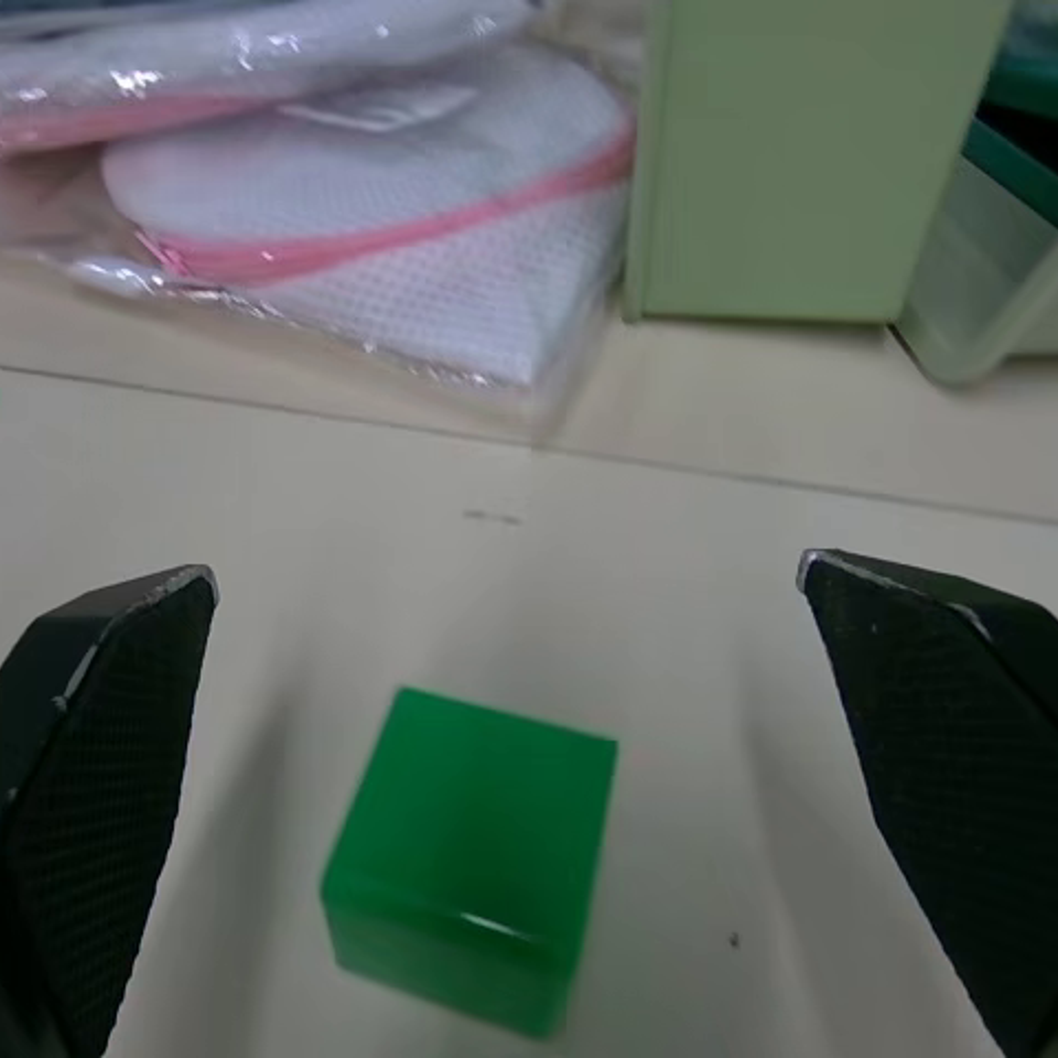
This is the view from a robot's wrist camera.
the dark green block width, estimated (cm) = 3
